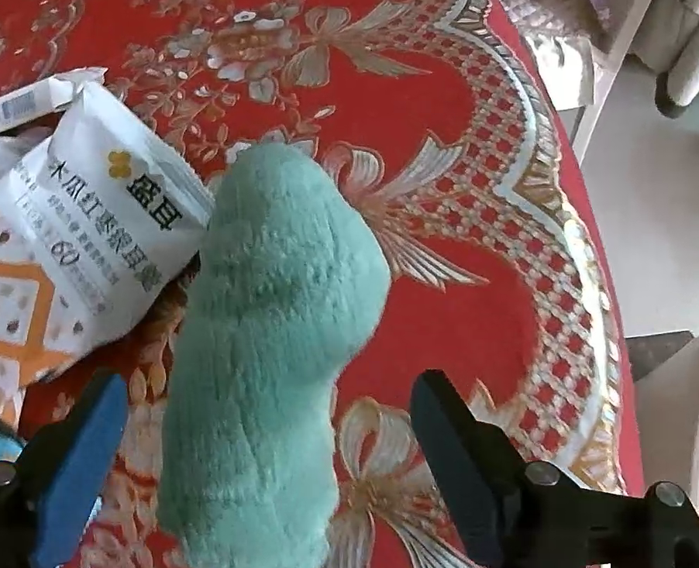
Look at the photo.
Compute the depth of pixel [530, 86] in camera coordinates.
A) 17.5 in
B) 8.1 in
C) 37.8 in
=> B) 8.1 in
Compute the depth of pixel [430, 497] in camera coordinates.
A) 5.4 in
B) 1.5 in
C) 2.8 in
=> A) 5.4 in
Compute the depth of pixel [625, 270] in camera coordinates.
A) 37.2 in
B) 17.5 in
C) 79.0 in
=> A) 37.2 in
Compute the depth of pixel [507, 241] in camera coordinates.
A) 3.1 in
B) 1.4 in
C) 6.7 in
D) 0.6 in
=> C) 6.7 in
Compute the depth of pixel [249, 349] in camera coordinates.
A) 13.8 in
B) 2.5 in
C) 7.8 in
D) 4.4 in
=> D) 4.4 in
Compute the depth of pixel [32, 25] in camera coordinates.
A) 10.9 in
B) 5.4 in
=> A) 10.9 in
